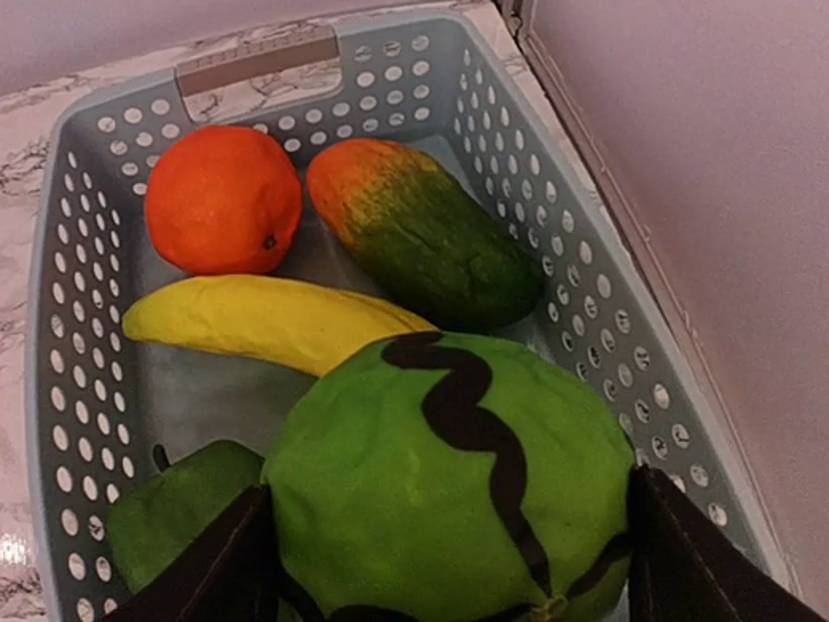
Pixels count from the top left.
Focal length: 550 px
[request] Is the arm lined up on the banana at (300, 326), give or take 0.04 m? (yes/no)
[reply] no
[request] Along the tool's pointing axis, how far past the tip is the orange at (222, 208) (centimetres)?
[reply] It's 13.5 cm.
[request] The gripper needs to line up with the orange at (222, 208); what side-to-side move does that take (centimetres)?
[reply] Probably 8.8 cm left.
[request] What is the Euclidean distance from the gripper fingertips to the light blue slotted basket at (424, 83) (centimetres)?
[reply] Estimated at 23.2 cm.
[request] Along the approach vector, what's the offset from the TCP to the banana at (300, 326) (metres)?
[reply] Around 0.087 m forward.
